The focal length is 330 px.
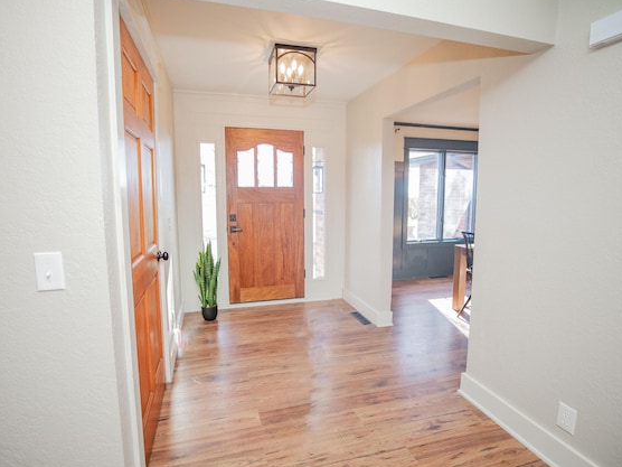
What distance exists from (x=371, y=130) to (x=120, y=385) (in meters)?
3.05

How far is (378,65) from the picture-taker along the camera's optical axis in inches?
110

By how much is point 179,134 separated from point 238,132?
0.63 m

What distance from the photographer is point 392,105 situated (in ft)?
9.97

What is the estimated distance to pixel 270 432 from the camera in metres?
1.86

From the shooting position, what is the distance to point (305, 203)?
398cm

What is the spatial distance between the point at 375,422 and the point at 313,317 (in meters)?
1.68

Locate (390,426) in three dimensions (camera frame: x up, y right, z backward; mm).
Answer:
(-1112, 461, -1935)

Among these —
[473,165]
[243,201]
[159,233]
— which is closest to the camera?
[159,233]

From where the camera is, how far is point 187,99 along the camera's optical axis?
349cm

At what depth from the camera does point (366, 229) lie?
3.59 m

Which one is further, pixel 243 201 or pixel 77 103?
pixel 243 201

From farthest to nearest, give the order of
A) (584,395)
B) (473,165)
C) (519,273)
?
(473,165) → (519,273) → (584,395)

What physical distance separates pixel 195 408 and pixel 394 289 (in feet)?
10.9

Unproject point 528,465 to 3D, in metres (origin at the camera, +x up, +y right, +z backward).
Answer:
(-1.14, 1.07, -1.67)

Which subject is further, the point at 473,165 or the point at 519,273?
the point at 473,165

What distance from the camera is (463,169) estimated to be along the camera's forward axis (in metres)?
5.50

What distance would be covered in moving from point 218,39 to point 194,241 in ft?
6.86

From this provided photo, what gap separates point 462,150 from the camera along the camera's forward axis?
208 inches

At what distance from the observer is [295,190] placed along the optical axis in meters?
3.92

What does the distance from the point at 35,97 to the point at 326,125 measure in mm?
3279

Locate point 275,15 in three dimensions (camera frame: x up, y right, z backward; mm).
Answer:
(1302, -212, -1979)

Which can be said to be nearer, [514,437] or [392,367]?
[514,437]
